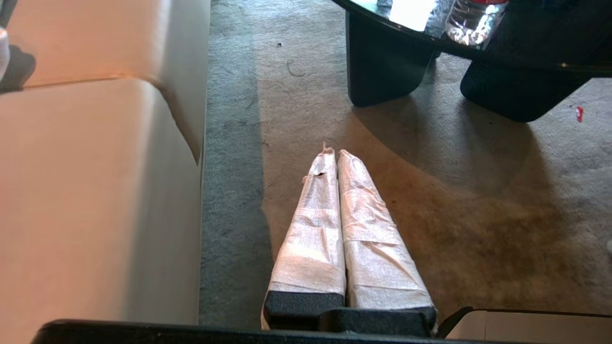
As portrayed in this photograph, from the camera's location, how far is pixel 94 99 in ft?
1.349

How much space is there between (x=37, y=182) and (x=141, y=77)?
7.97 inches

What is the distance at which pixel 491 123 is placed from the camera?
0.960 metres

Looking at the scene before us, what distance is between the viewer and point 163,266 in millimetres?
370

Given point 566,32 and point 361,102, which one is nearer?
point 566,32

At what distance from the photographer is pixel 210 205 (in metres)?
0.809

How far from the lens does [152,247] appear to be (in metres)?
0.348

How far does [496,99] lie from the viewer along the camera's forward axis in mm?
952

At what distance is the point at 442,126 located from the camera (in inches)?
37.48

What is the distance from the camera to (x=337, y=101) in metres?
1.008

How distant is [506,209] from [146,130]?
85.0cm

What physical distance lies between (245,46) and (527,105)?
962 millimetres

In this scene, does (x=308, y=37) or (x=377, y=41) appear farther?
(x=308, y=37)

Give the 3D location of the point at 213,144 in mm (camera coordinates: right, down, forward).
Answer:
(-275, -99, 914)

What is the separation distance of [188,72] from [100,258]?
413 mm

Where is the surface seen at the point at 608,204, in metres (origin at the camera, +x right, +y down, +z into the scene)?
(0.802, 0.071, 0.812)

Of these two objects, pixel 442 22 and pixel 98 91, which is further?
pixel 442 22

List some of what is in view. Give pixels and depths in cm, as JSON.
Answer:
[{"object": "sofa", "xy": [95, 191], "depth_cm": 33.1}]
